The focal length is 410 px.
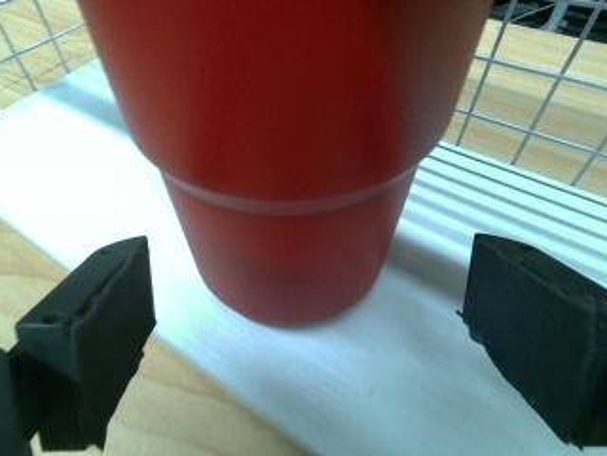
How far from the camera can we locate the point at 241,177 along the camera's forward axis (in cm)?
8.3

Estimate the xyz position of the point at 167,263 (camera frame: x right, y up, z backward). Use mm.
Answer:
(-56, -14, -165)

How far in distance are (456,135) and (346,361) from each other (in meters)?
0.16

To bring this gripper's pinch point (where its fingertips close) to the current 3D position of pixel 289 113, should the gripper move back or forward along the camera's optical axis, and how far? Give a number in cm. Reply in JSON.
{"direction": "back", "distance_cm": 4.1}

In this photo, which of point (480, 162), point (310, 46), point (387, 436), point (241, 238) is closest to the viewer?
point (310, 46)

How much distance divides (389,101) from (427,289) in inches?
3.95

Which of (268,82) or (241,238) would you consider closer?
(268,82)

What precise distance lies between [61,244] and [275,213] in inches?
4.91

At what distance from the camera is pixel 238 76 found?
0.07 m

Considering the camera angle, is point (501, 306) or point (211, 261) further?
point (211, 261)

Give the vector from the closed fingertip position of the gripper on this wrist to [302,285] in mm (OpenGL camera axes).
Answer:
(-1, -11, -10)

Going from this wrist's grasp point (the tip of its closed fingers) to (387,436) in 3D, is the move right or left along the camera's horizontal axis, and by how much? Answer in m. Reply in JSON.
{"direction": "right", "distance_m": 0.025}

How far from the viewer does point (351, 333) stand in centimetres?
14.7

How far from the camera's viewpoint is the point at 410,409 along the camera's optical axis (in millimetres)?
131

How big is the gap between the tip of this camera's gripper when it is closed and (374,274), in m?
0.04

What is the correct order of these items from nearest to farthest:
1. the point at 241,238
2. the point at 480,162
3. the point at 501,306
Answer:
the point at 501,306 < the point at 241,238 < the point at 480,162

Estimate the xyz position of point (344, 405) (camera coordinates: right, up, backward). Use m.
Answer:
(0.013, -0.056, -0.131)

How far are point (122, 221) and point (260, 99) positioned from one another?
0.439ft

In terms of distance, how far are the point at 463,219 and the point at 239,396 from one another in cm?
11.7

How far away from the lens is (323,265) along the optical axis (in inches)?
4.54

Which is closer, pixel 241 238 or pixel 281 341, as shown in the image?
pixel 241 238

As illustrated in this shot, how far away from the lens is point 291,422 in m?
0.13

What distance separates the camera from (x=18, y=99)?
25.9 cm

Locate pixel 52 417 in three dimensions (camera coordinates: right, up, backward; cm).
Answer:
(-4.0, -3.0, -6.3)

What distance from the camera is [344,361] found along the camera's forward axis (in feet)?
0.46

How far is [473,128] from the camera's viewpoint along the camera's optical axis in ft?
0.81

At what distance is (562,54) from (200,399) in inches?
12.92
